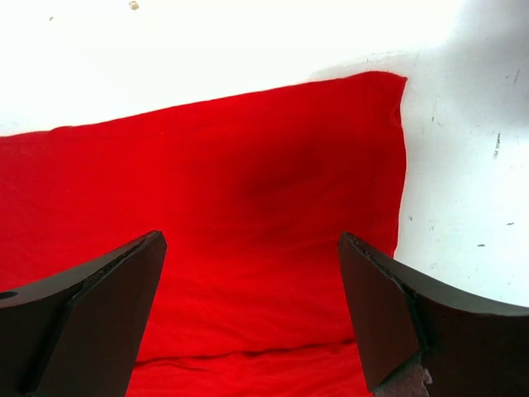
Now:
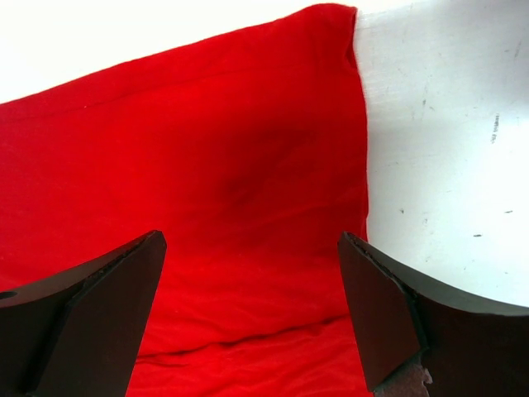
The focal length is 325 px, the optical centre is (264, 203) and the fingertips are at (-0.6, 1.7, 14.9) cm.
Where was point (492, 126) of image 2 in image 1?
[494, 144]
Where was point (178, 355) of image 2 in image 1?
[201, 360]
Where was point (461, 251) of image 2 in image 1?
[466, 259]
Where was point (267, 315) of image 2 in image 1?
[288, 326]
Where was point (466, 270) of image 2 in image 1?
[470, 279]
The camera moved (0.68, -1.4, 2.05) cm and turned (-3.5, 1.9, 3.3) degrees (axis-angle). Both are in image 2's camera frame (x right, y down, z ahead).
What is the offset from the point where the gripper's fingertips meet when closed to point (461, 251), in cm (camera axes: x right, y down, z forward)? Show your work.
Same point in image 1: (466, 259)
Lens distortion: small
With the camera's turn undone = (466, 259) rotated by (3.5, -1.9, -3.3) degrees = (452, 227)
Disparity in y = 227 - 251 = -24 px
Pixels from centre = 227 - 203 = 24 px
Depth = (focal length × move down - pixels from centre × move ahead) / disparity = (325 × (-1.4) - 24 × 2.05) / (-24) = (-455 - 49.2) / (-24) = -504.2 / (-24) = 21.0 cm
Right of the camera ≈ 12.9 cm
Down from the camera ≈ 3.1 cm
Offset = (right, down, depth) - fingertips = (12.9, 3.1, 21.0) - (-0.6, 1.7, 14.9) = (13.5, 1.4, 6.1) cm
Would the fingertips close on that exact spot? no
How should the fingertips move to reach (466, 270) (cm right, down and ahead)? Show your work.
Same point in image 1: (470, 279)
Lens distortion: small
With the camera's turn undone = (470, 279) rotated by (3.5, -1.9, -3.3) degrees = (456, 246)
Disparity in y = 246 - 270 = -24 px
Pixels from centre = 246 - 203 = 43 px
Depth = (focal length × move down - pixels from centre × move ahead) / disparity = (325 × (-1.4) - 43 × 2.05) / (-24) = (-455 - 88.15) / (-24) = -543.15 / (-24) = 22.6 cm
Right of the camera ≈ 14.2 cm
Down from the camera ≈ 4.7 cm
Offset = (right, down, depth) - fingertips = (14.2, 4.7, 22.6) - (-0.6, 1.7, 14.9) = (14.8, 3.0, 7.7) cm
Would the fingertips close on that exact spot? no
